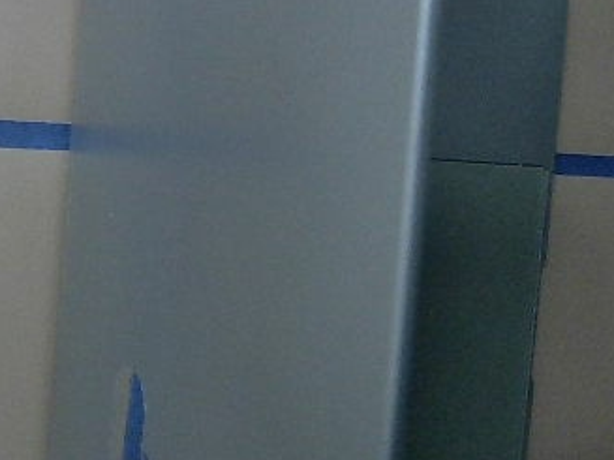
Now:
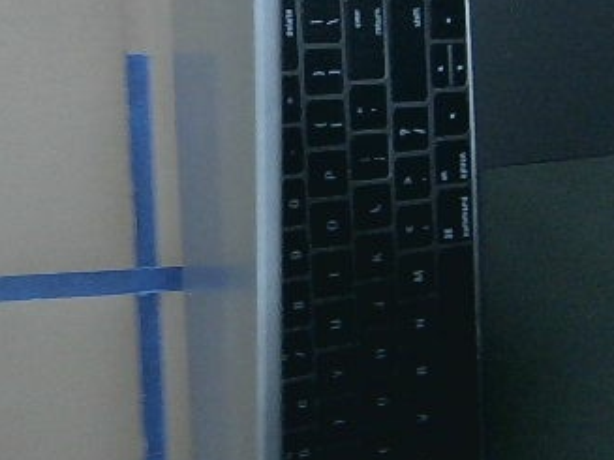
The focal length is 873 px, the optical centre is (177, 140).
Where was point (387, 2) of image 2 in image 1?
moved
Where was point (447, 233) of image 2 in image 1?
moved
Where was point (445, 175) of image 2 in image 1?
moved
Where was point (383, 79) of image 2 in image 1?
moved
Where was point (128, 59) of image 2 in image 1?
out of view
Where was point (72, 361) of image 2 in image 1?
out of view
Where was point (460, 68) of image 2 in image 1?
moved
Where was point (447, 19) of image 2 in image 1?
moved
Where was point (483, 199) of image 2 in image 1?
moved
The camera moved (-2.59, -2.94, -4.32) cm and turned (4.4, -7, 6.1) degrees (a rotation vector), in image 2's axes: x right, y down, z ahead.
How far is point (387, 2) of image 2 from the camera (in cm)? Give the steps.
In image 1: it moved, so can't triangulate
Estimated depth ~ 34.2 cm
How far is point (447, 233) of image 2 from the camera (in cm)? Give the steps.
In image 1: it moved, so can't triangulate
Estimated depth ~ 34.5 cm
